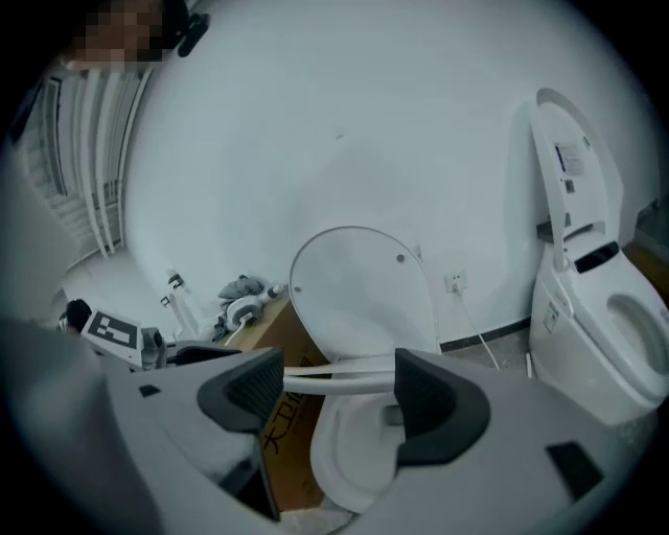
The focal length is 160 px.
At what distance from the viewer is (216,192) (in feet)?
1.966

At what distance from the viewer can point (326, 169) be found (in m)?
0.460

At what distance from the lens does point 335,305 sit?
0.401 m

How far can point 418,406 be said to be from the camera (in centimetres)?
5.8

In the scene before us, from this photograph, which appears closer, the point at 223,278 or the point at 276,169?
the point at 276,169

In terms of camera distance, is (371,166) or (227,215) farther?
(227,215)

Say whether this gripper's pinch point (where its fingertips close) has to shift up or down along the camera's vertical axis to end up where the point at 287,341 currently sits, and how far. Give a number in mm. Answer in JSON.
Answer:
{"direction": "down", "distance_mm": 193}

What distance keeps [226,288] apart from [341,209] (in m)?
0.680

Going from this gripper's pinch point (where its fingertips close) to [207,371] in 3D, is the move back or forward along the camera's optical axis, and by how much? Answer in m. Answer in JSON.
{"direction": "back", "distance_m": 0.063}

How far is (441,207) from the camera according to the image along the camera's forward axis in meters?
0.422

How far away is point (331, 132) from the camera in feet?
1.300

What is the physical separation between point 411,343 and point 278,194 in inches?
25.81

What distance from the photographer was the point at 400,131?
35.0 centimetres

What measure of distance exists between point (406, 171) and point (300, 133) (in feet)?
1.187

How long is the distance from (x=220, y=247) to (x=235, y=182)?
387mm

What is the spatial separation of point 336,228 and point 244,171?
52.3 centimetres

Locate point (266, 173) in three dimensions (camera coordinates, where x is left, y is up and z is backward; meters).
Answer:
(0.264, 0.362, -0.509)

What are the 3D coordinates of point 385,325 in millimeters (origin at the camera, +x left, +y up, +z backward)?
(-124, -140, -379)

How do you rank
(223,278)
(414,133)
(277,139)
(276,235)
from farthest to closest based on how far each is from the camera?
1. (223,278)
2. (276,235)
3. (277,139)
4. (414,133)

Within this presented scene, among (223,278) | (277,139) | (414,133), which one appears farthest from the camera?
(223,278)

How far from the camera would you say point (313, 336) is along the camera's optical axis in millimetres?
474

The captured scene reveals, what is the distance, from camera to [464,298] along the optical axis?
534mm

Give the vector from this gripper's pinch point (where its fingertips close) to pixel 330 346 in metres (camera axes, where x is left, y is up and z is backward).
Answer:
(0.010, -0.190, -0.367)

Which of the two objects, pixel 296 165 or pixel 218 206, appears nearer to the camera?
pixel 296 165

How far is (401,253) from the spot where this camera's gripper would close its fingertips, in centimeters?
25.1

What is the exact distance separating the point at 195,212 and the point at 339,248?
36.49 inches

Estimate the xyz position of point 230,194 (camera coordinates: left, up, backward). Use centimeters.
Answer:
(47.2, 33.8, -58.7)
